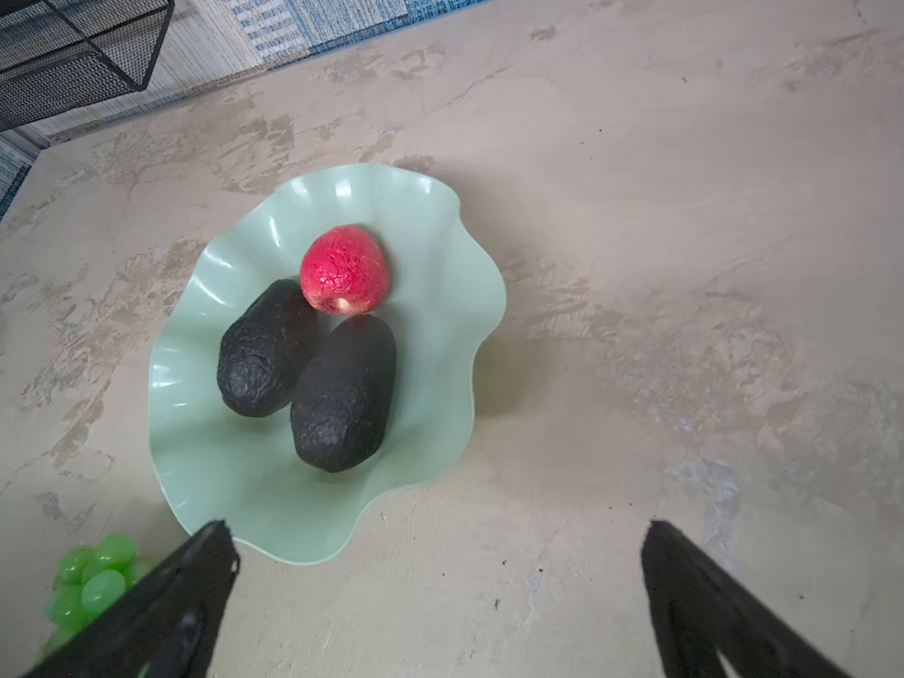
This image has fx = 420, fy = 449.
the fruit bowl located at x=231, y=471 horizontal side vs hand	left
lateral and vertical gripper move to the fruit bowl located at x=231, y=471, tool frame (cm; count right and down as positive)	(-12.0, 10.2)
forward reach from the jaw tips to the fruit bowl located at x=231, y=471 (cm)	12.2
